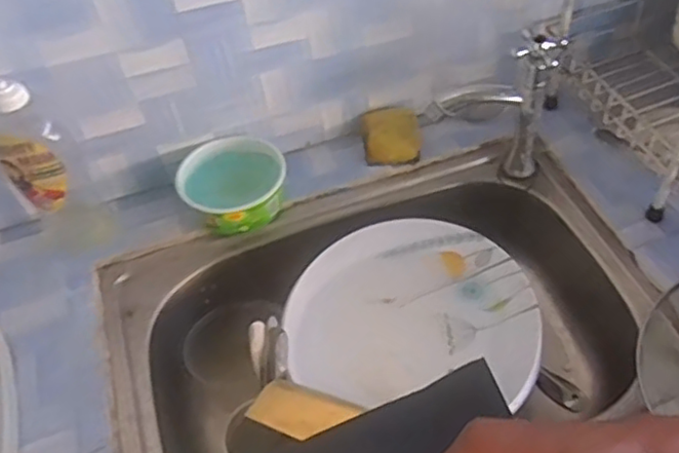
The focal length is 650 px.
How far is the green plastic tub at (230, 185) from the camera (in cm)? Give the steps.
Opposite edges: (174, 183), (284, 183)
Real size ≈ 12.2 cm
Size in the image = 284 − 174 = 110 px
Distance from the camera = focal length × real size ÷ size in the image = 650 × 12.2 ÷ 110 = 72.1 cm
